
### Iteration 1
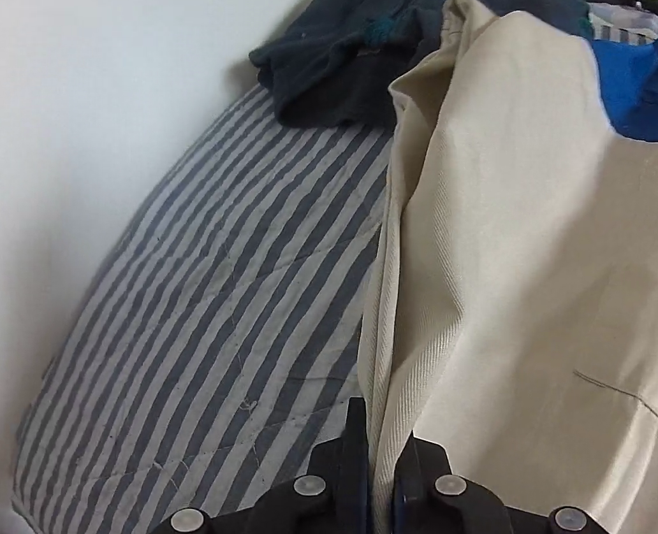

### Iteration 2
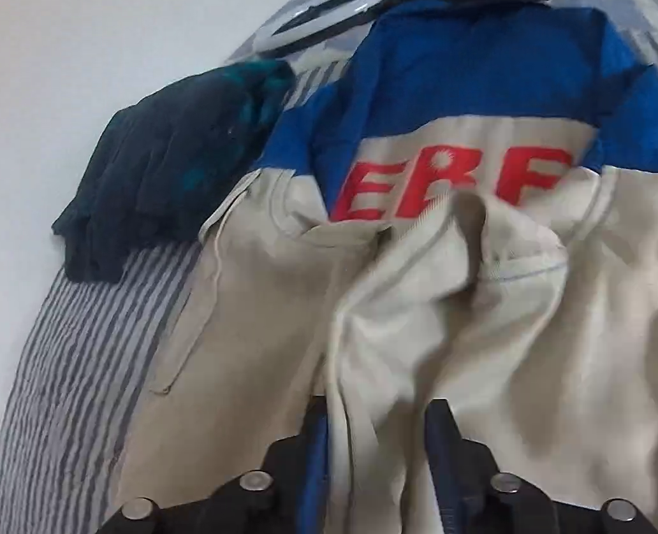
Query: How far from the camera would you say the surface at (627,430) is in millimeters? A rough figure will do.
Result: ~89 millimetres.
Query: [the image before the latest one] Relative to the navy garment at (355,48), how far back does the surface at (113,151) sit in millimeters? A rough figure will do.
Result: ~102 millimetres.
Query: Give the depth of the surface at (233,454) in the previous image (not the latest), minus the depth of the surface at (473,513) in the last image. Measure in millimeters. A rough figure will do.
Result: 146 millimetres.
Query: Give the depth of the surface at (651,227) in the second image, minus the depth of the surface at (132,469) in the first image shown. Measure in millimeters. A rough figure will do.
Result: -117 millimetres.
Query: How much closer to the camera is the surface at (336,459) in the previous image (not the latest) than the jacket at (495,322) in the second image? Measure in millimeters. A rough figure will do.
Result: 43 millimetres.
